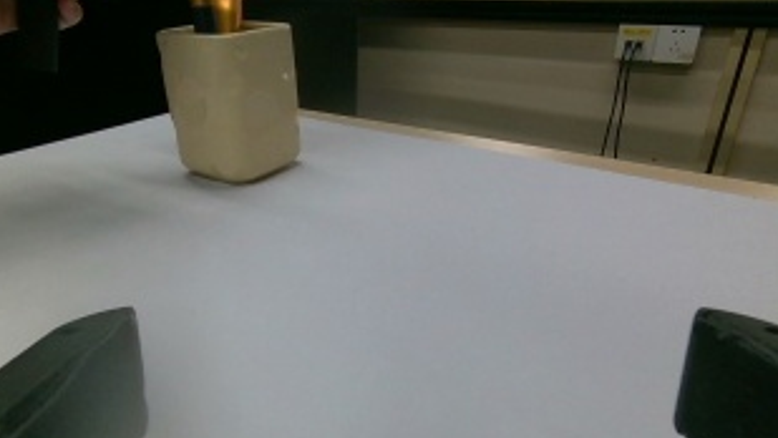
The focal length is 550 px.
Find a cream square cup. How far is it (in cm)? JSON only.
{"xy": [227, 69], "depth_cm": 38.1}
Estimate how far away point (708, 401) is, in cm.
8.6
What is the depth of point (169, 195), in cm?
41.8
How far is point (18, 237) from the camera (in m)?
0.36
